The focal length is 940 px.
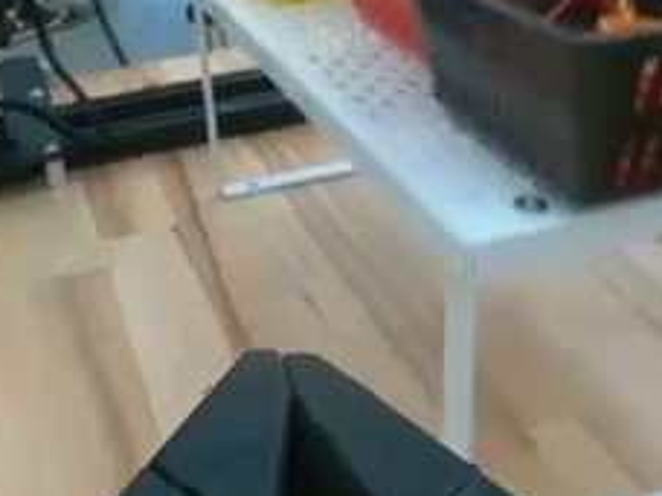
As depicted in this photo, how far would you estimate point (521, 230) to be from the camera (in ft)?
0.837

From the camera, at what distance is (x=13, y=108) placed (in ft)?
1.972

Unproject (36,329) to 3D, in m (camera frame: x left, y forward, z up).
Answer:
(0.148, 0.457, -0.041)

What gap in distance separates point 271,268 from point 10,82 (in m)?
0.272

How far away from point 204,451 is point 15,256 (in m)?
0.473

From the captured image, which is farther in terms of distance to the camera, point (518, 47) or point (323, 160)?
point (323, 160)

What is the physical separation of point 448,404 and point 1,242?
33.8 cm

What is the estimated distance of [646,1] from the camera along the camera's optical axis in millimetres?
333

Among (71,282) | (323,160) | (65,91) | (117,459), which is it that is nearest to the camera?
(117,459)

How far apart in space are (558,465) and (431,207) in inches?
5.94

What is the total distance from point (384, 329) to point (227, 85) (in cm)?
28.8

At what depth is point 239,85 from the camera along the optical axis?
671mm

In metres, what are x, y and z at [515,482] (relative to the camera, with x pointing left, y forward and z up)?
(-0.067, 0.365, -0.088)

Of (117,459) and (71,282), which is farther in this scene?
(71,282)

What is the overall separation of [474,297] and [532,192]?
0.111ft

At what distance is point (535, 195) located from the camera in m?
0.268

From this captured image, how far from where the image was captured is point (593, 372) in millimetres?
420

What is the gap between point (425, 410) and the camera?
401mm

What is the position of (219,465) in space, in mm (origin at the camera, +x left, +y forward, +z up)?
(9, 75, -17)

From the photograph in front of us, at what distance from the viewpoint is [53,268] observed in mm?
505

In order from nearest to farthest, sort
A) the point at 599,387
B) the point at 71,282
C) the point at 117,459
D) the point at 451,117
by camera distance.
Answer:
1. the point at 451,117
2. the point at 117,459
3. the point at 599,387
4. the point at 71,282

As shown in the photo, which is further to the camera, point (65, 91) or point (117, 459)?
point (65, 91)

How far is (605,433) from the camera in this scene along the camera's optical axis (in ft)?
1.272
